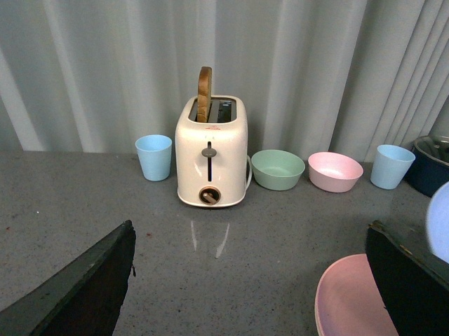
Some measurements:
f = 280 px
<question>how much further forward from fingertips to the light blue plate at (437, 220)
(A) 11.5 cm (B) 17.8 cm (C) 4.7 cm (D) 7.4 cm</question>
<answer>B</answer>
<question>left or right of the gripper, the light blue plate?
(A) right (B) left</question>
<answer>A</answer>
